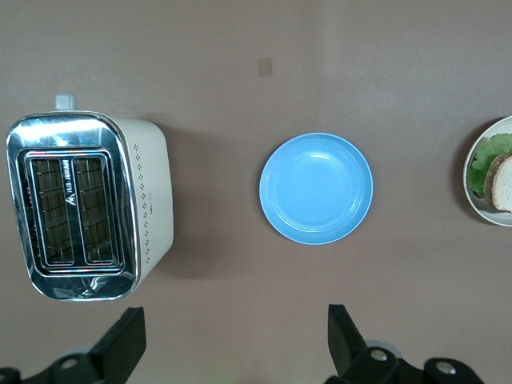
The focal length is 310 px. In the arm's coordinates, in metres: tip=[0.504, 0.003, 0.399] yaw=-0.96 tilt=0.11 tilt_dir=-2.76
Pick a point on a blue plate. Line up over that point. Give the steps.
Blue plate: at (317, 182)
Where the gripper would land: (258, 186)
Offset right in the image ≈ 0.106 m
Offset up in the image ≈ 0.008 m
Image right, in the arm's axes = (cos(yaw), sin(yaw)) = (cos(-0.96), sin(-0.96)) = (0.574, -0.819)
Image up, in the arm's axes = (-sin(yaw), cos(yaw)) = (0.819, 0.574)
Move = offset right * image right + offset up * image up = 0.106 * (0.574, -0.819) + 0.008 * (0.819, 0.574) = (0.067, -0.082) m
Target = tip + move = (0.504, 0.003) + (0.067, -0.082) = (0.571, -0.079) m
Length of the move = sqrt(0.067^2 + (-0.082)^2) = 0.106 m
Lined up to begin with (within 0.02 m)? 0.106 >= 0.02, so no
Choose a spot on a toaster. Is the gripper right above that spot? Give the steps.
Toaster: at (90, 172)
Where the gripper would land: (258, 186)
Offset right in the image ≈ -0.211 m
Offset up in the image ≈ 0.050 m
Image right, in the arm's axes = (cos(yaw), sin(yaw)) = (cos(-0.96), sin(-0.96)) = (0.574, -0.819)
Image up, in the arm's axes = (-sin(yaw), cos(yaw)) = (0.819, 0.574)
Move = offset right * image right + offset up * image up = -0.211 * (0.574, -0.819) + 0.050 * (0.819, 0.574) = (-0.080, 0.202) m
Target = tip + move = (0.504, 0.003) + (-0.080, 0.202) = (0.424, 0.205) m
Length of the move = sqrt((-0.080)^2 + 0.202^2) = 0.217 m
Lined up (within 0.02 m)? 0.217 >= 0.02, so no
